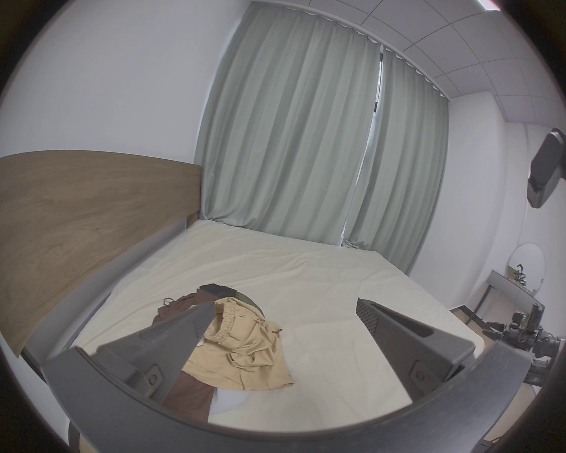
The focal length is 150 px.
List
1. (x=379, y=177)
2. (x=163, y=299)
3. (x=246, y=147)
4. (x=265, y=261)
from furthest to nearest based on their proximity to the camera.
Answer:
(x=379, y=177) → (x=246, y=147) → (x=265, y=261) → (x=163, y=299)

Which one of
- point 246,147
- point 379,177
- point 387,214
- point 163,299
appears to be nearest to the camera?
point 163,299

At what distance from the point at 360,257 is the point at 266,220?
0.968 meters

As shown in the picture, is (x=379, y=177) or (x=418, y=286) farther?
(x=379, y=177)

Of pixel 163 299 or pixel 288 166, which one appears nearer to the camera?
pixel 163 299

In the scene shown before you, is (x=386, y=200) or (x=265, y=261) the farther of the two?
(x=386, y=200)

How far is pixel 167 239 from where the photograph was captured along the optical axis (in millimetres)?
820

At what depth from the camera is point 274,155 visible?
4.003 feet

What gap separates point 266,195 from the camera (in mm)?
1332

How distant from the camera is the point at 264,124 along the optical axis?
1139mm

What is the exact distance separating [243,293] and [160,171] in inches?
29.35

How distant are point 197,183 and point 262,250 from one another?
0.773 m

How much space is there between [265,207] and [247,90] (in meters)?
1.050

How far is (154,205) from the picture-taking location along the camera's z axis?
0.646 meters

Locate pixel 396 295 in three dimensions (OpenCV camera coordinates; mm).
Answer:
(753, 454, 816)

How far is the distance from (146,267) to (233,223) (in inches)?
34.20

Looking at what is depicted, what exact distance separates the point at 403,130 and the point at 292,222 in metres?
1.592

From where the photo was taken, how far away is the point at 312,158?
127.6 centimetres

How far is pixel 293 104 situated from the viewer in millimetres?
1080

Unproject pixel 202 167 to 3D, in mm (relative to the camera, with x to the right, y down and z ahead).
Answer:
(-685, -504, 1162)

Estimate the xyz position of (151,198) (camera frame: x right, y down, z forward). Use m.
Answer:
(-0.653, -0.140, 0.606)

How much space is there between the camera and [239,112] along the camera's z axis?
106.0 cm

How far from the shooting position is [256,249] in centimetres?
103.6
